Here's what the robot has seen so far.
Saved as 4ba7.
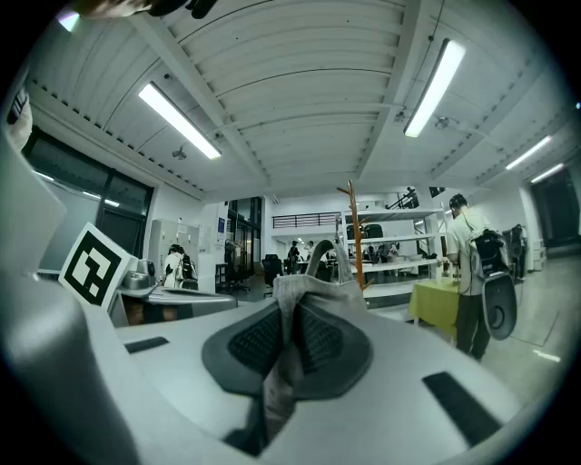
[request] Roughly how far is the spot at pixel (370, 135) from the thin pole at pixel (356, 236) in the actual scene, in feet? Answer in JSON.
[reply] {"result_ft": 5.7}
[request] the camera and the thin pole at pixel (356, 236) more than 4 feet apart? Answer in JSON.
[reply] {"result": false}
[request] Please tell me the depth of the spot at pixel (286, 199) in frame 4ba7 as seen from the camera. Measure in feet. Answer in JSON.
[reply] {"result_ft": 18.5}
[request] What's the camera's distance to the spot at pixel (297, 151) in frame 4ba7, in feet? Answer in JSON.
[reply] {"result_ft": 6.4}
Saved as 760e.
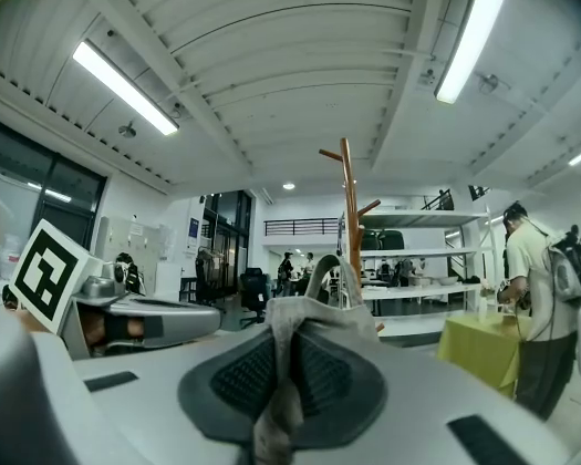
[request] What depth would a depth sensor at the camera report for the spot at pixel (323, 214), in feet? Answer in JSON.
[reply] {"result_ft": 17.6}
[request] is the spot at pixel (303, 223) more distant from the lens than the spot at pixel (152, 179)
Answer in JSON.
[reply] {"result": true}
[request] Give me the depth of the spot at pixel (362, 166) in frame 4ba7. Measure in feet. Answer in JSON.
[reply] {"result_ft": 6.8}
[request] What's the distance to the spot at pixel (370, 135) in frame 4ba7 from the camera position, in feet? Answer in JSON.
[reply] {"result_ft": 5.1}
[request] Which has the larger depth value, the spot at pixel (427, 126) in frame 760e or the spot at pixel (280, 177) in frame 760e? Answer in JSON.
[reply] {"result": "spot at pixel (280, 177) in frame 760e"}
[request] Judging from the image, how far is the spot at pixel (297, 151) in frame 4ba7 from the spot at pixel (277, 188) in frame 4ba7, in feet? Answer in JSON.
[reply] {"result_ft": 3.0}
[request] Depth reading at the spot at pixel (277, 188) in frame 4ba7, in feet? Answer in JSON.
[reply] {"result_ft": 8.9}
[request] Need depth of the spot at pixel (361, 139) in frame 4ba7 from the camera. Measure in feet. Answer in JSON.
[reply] {"result_ft": 5.4}
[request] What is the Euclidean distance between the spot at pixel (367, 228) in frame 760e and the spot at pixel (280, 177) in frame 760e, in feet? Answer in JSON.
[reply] {"result_ft": 4.7}
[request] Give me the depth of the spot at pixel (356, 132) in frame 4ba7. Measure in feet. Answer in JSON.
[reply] {"result_ft": 5.0}
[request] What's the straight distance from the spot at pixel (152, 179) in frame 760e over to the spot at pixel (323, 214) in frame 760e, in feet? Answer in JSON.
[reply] {"result_ft": 15.1}
